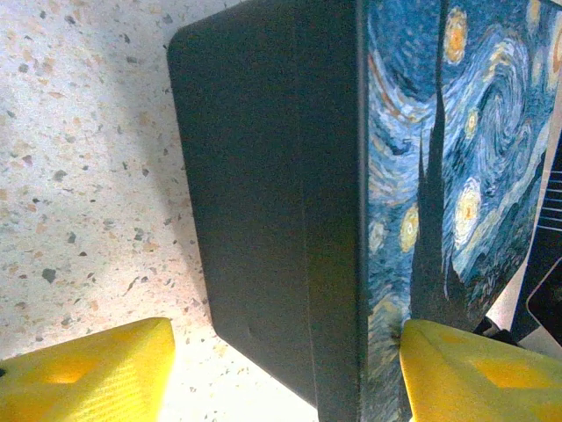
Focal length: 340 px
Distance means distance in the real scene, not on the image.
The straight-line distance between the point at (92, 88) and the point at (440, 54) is 9.1 centimeters.
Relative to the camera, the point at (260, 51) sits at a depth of 7.4 centimeters.
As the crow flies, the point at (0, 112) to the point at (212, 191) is 5.7 centimeters.
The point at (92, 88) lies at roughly 9.6 centimeters from the camera.
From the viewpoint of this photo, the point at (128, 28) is 10.0 centimeters away.
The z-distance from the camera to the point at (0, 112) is 8.3 centimeters.
